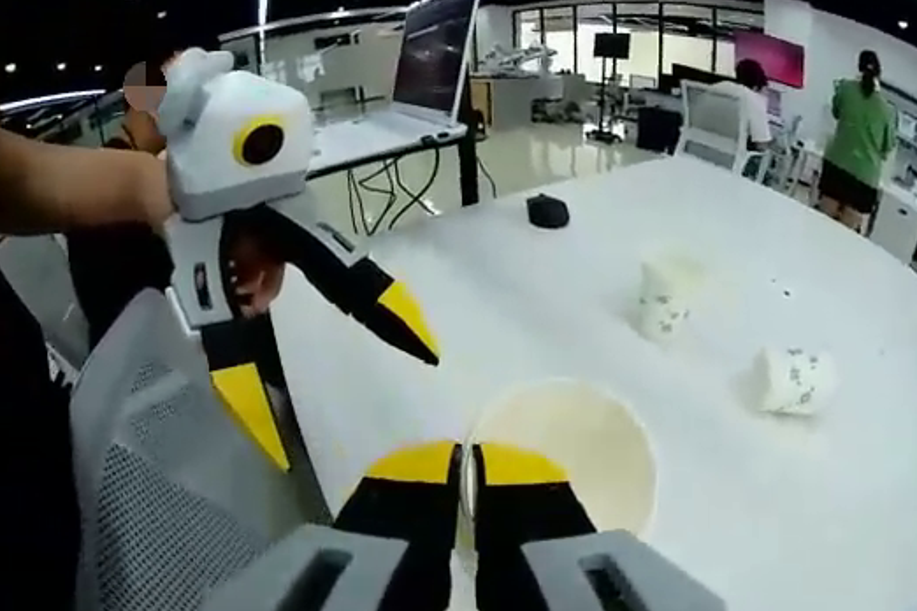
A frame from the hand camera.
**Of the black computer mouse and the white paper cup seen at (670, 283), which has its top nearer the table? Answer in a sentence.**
The black computer mouse is less tall.

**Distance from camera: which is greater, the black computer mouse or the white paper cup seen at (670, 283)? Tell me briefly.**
the black computer mouse

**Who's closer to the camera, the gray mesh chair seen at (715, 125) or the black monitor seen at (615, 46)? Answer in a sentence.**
The gray mesh chair is closer to the camera.

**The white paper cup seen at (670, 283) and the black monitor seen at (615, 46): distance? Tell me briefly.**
177.5 in

